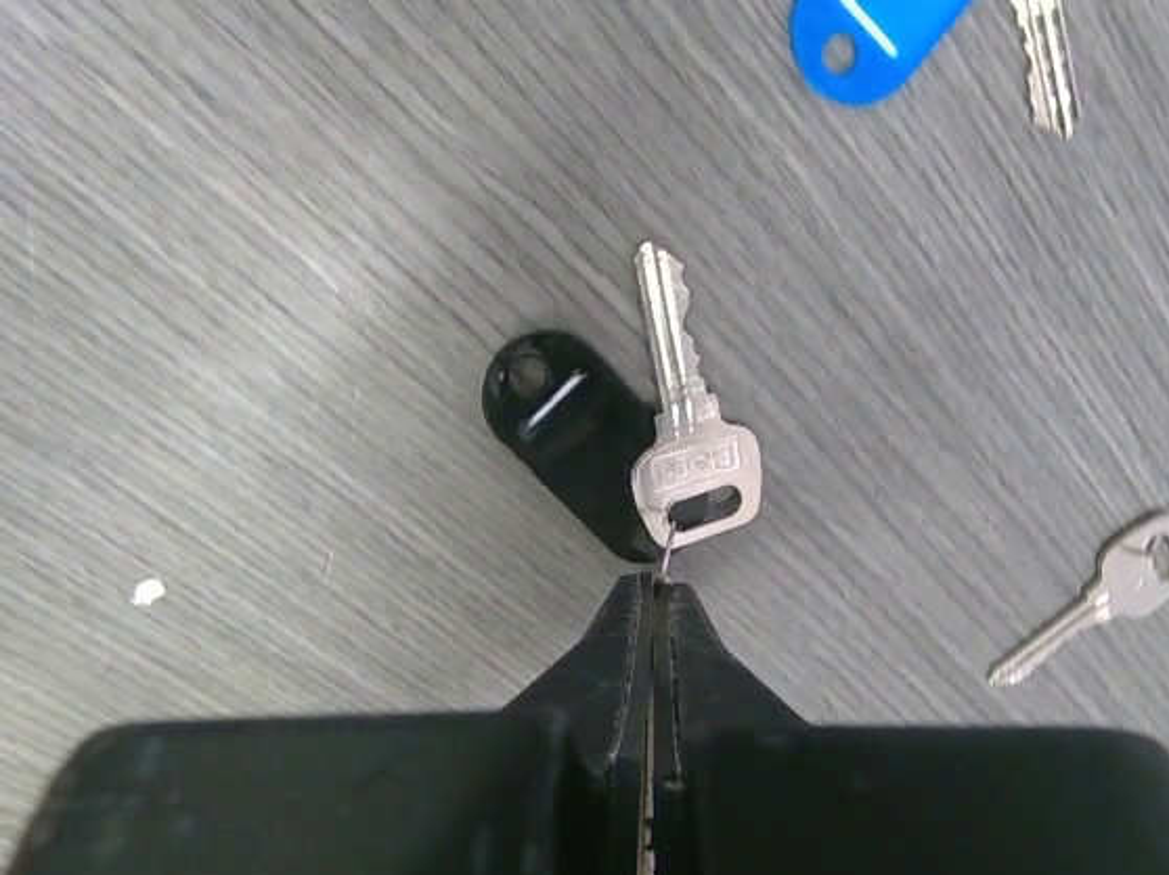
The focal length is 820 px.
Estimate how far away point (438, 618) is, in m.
0.152
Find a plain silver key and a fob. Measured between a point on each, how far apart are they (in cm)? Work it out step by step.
Plain silver key: at (1147, 564), depth ≈ 18.1 cm
Fob: at (560, 409), depth ≈ 13.7 cm
Gap in the image plane ≈ 12.8 cm
Depth gap = 18.1 - 13.7 = 4.4 cm
Distance = √(gap in the image plane² + depth gap²) = √(12.8² + 4.4²) = 13.5 cm
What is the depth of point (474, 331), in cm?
13.3
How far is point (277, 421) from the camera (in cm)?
13.2
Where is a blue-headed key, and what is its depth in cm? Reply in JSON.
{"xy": [887, 36], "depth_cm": 12.6}
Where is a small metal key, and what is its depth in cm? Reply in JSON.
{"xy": [700, 476], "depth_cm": 14.6}
